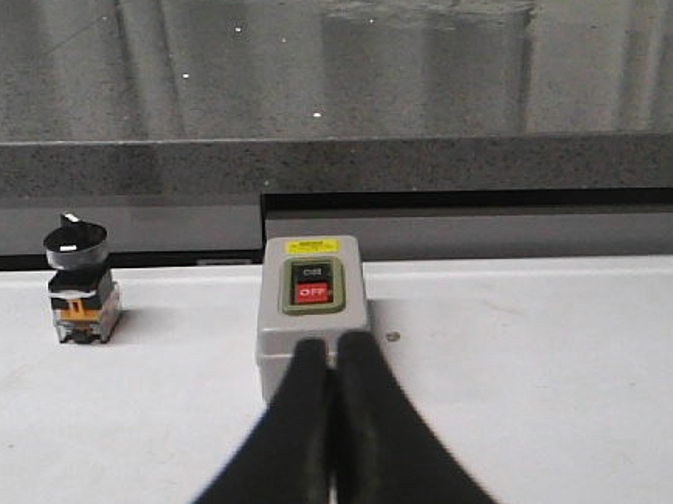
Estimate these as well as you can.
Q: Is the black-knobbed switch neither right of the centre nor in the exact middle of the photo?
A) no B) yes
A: B
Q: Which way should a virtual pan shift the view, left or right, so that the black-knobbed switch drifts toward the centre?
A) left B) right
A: A
